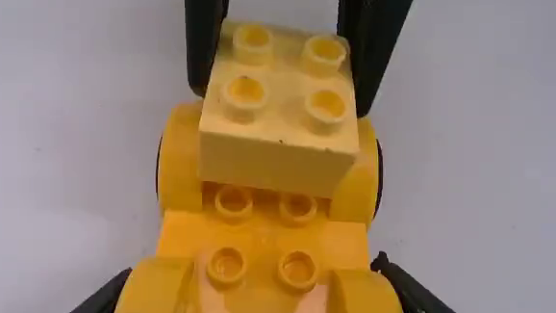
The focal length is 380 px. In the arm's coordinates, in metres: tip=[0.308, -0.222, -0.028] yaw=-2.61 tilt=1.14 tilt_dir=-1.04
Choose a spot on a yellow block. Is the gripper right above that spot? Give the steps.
Yellow block: at (279, 121)
Where the gripper would land: (258, 286)
Offset right in the picture ≈ 0.004 m
Offset up in the picture ≈ 0.020 m
Picture right, in the arm's axes = (cos(yaw), sin(yaw)) = (cos(-2.61), sin(-2.61)) = (-0.862, -0.507)
Picture up, in the arm's axes = (-sin(yaw), cos(yaw)) = (0.507, -0.862)
Move = offset right × picture right + offset up × picture up = 0.004 × (-0.862, -0.507) + 0.020 × (0.507, -0.862) = (0.007, -0.019) m
Target = tip + move = (0.308, -0.222) + (0.007, -0.019) = (0.315, -0.241) m
Distance to move = √(0.007² + (-0.019)²) = 0.02025 m
Lined up (within 0.02 m)? 0.02025 ≥ 0.02, so no
